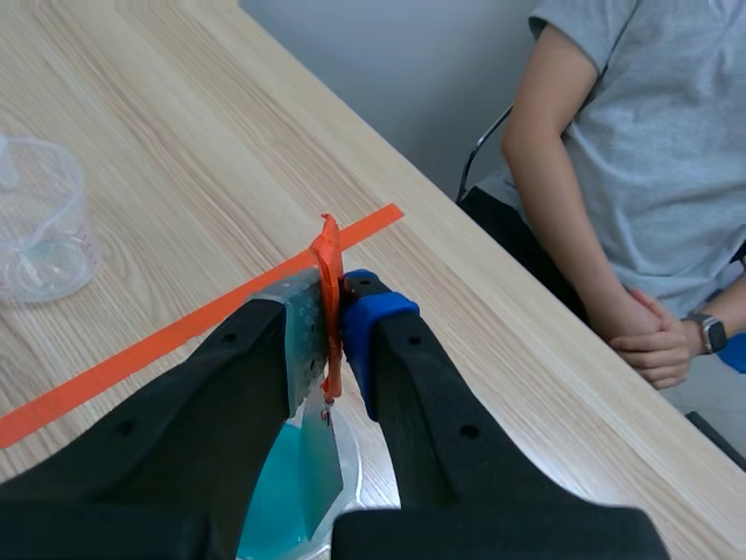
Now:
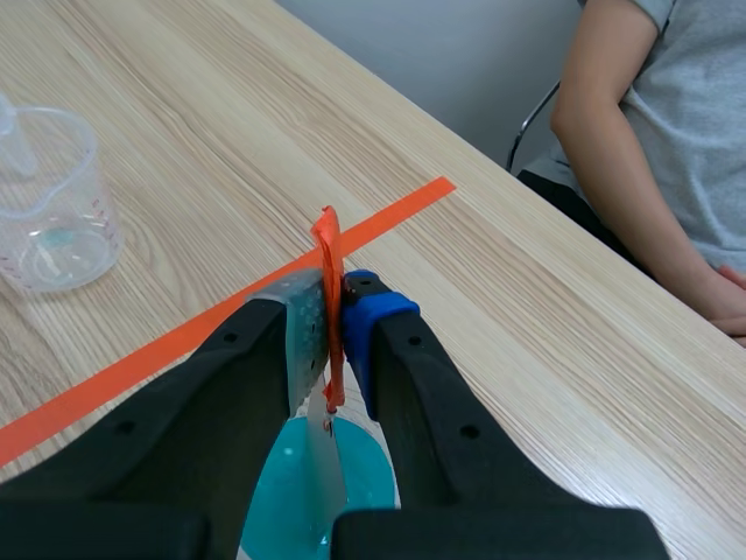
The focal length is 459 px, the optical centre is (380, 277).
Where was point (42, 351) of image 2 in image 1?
[26, 355]
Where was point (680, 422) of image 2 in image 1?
[570, 429]
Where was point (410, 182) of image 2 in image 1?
[364, 207]
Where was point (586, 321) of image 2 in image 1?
[504, 341]
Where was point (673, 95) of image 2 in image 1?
[607, 132]
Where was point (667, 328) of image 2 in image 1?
[571, 349]
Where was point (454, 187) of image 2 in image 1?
[402, 214]
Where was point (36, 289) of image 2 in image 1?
[20, 300]
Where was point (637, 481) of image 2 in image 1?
hidden
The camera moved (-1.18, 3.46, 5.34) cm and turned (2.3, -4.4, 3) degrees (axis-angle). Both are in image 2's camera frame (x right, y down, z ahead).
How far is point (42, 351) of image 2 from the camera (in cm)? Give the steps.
Match in image 1: (26, 355)
Lens distortion: small
With the camera's turn undone = (26, 355) rotated by (-2.3, 4.4, -3) degrees = (81, 386)
Parallax in x = 81 - 42 = 39 px
Pixels from centre = 81 - 380 = -299 px
Depth = (focal length * move right - pixels from centre * move ahead) / parallax = (459 * (-1.18) - (-299) * 5.34) / 39 = (-541.62 - (-1596.66)) / 39 = 1055.04 / 39 = 27.1 cm
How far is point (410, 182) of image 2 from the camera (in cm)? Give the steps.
Match in image 1: (364, 207)
Lens distortion: small
With the camera's turn undone = (364, 207) rotated by (-2.3, 4.4, -3) degrees = (396, 226)
Parallax in y = 226 - 182 = 44 px
Pixels from centre = 226 - 277 = -51 px
Depth = (focal length * move down - pixels from centre * move ahead) / parallax = (459 * 3.46 - (-51) * 5.34) / 44 = (1588.14 - (-272.34)) / 44 = 1860.48 / 44 = 42.3 cm
